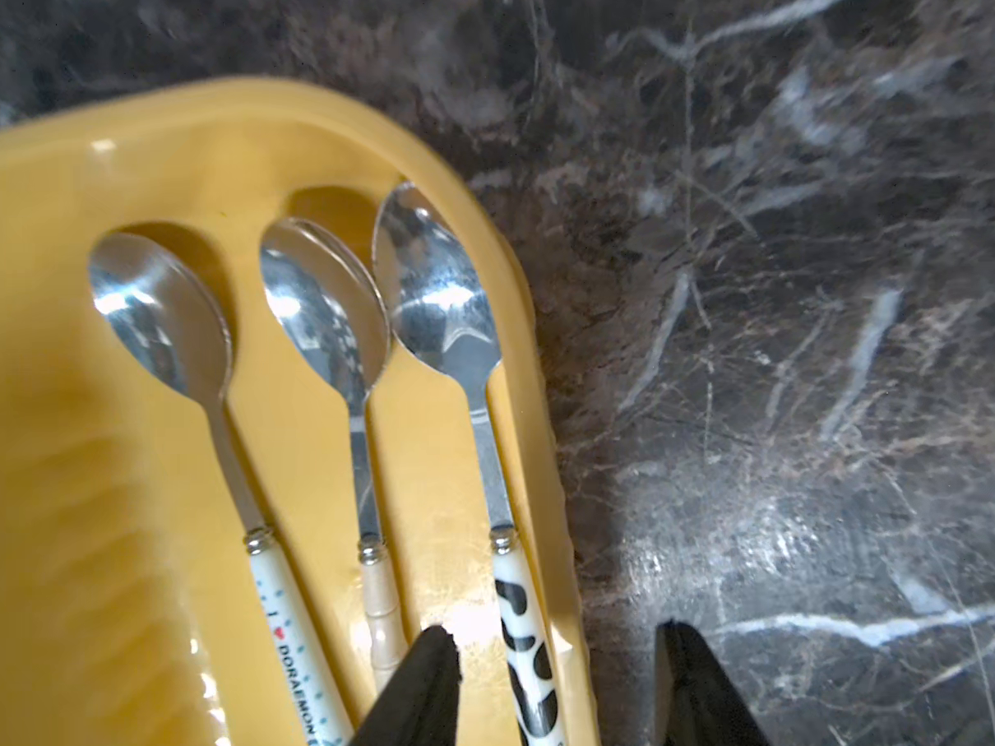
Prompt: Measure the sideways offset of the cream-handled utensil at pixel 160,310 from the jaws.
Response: 11.2 cm left

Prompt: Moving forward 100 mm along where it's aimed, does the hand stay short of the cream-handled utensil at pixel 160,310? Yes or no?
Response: no

